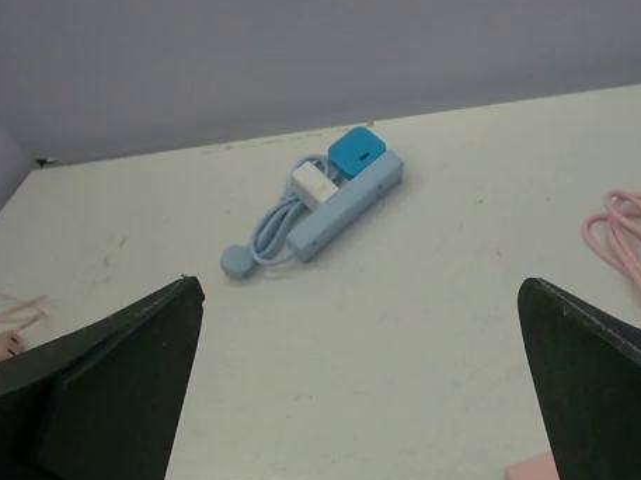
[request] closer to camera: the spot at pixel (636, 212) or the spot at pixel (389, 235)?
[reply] The spot at pixel (636, 212) is closer.
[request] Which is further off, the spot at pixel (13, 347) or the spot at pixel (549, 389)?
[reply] The spot at pixel (13, 347), it's more distant.
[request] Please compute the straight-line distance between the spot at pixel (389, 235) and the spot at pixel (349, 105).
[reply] It's about 11 in.
